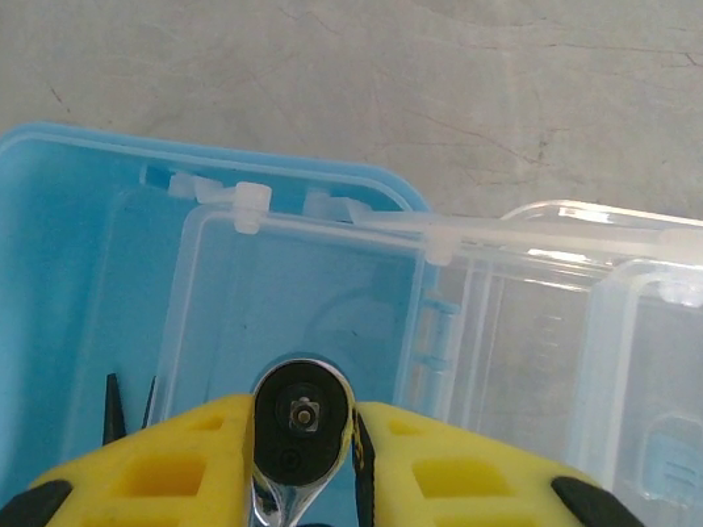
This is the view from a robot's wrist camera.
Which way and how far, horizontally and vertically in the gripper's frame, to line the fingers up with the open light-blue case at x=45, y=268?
left 105 millimetres, then down 33 millimetres
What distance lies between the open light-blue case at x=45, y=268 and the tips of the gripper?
roughly 156 millimetres
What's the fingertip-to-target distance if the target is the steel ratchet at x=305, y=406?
roughly 7 millimetres
